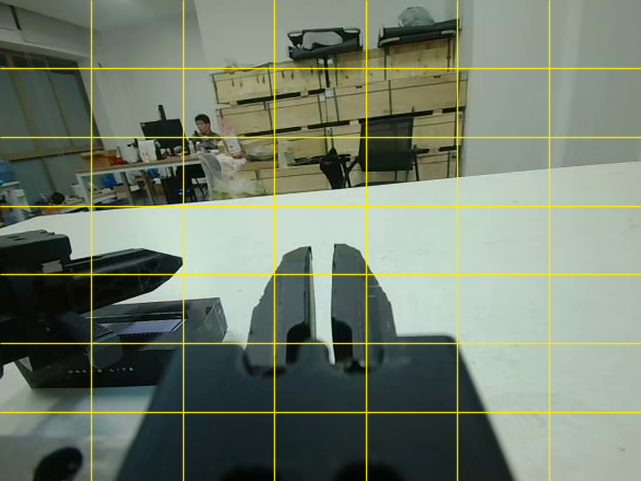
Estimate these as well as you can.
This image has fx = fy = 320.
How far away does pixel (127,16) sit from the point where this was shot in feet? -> 13.8 ft
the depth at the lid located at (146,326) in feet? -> 0.7 ft
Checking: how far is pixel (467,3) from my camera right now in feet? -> 7.3 ft
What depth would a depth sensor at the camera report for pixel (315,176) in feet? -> 8.9 ft
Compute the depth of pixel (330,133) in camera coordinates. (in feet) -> 9.0 ft
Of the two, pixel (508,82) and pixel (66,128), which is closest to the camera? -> pixel (508,82)
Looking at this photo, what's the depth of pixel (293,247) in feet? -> 1.3 ft
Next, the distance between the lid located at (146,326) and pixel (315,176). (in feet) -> 8.4 ft
